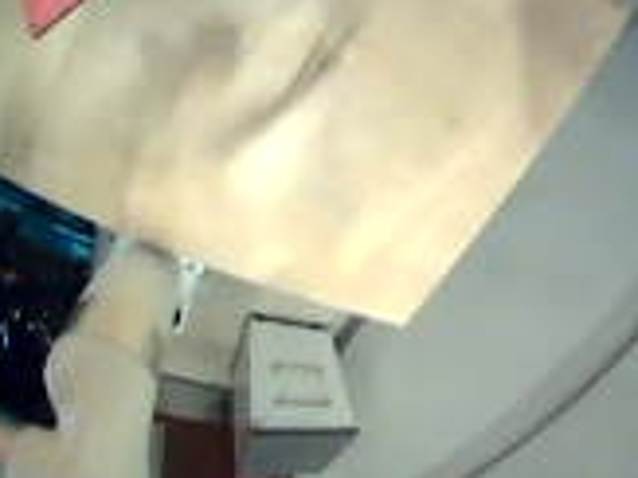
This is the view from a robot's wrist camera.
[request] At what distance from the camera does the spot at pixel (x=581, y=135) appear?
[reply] Roughly 0.581 m
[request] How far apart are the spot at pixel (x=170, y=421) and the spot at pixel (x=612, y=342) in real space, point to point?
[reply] Roughly 1.688 m
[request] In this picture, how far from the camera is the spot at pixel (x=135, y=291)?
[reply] Roughly 0.250 m
